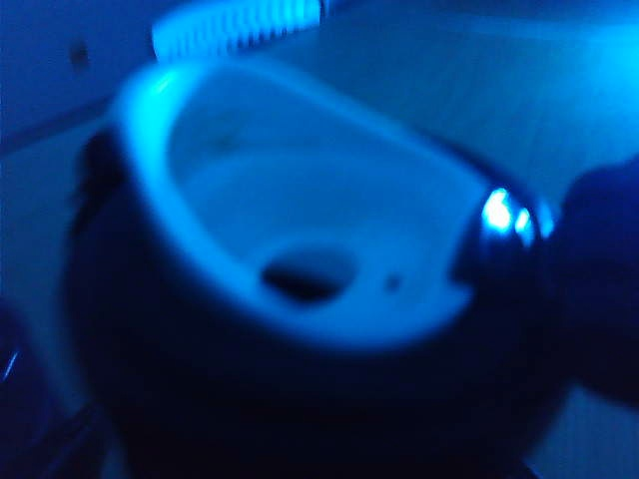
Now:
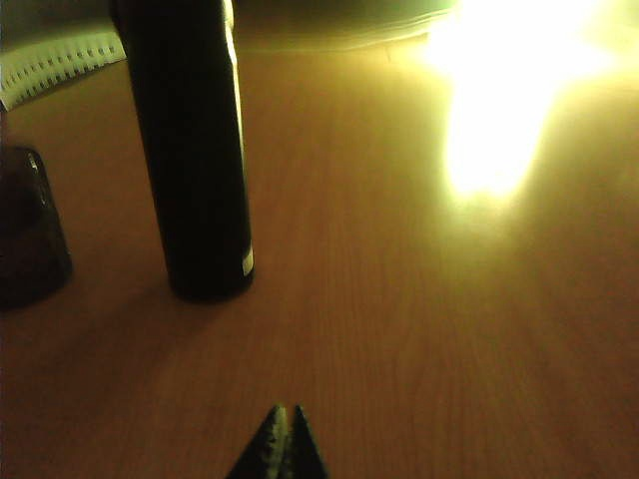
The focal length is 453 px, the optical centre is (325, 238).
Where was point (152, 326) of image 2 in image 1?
out of view
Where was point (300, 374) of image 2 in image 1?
out of view
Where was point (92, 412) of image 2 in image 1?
out of view
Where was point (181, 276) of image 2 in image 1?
out of view
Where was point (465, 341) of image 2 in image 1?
out of view
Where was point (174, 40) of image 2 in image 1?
out of view
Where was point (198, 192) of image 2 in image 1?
out of view
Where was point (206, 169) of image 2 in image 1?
out of view
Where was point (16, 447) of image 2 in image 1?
out of view
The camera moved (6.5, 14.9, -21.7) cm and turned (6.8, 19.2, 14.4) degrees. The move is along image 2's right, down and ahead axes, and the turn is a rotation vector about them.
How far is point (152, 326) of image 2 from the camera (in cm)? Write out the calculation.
Same point in image 1: out of view, so can't triangulate
Estimated depth ≈ 32.2 cm
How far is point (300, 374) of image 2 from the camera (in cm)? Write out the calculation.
Same point in image 1: out of view, so can't triangulate
Estimated depth ≈ 28.5 cm
